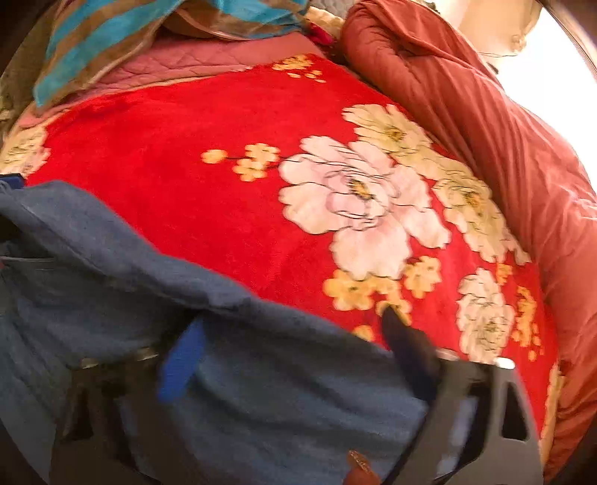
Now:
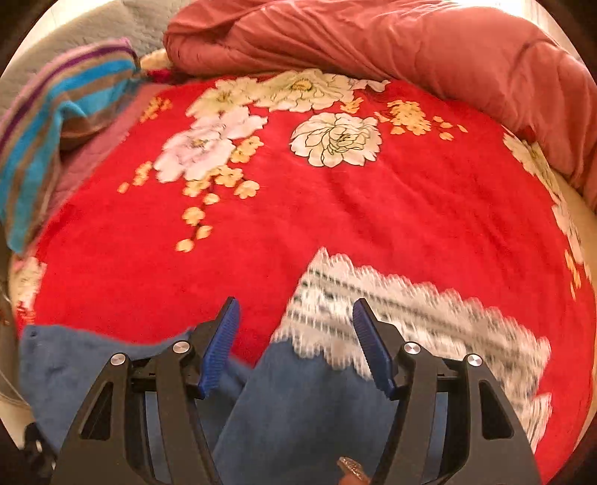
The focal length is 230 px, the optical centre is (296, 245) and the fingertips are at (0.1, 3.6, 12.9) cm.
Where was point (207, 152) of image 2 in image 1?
[372, 224]
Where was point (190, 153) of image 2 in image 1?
[347, 200]
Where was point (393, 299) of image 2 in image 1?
out of view
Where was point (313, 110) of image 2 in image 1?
[480, 257]
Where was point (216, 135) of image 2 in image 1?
[385, 199]
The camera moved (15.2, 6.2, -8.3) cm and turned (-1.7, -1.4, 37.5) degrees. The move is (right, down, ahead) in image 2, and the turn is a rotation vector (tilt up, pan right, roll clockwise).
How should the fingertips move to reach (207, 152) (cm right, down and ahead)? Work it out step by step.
In image 1: (372, 224)
Lens distortion: too large to triangulate
Estimated depth ≈ 25.6 cm
Right of the camera ≈ -11.2 cm
Down from the camera ≈ -11.8 cm
Offset = (right, down, depth) − fingertips = (-11.2, -11.8, 25.6) − (0.1, 3.6, 12.9) = (-11.3, -15.4, 12.7) cm
Is that point where the fingertips would close? no
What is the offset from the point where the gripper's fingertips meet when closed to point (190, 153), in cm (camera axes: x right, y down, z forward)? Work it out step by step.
In image 1: (347, 200)
Lens distortion: too large to triangulate
Estimated depth ≈ 26.2 cm
Right of the camera ≈ -13.9 cm
Down from the camera ≈ -12.2 cm
Offset = (right, down, depth) − fingertips = (-13.9, -12.2, 26.2) − (0.1, 3.6, 12.9) = (-14.0, -15.8, 13.3) cm
Is that point where the fingertips would close? no
